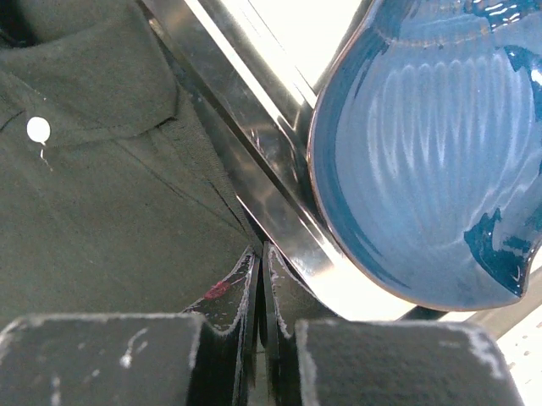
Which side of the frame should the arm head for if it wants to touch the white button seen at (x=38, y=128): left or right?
left
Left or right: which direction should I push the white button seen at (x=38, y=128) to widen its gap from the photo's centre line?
left
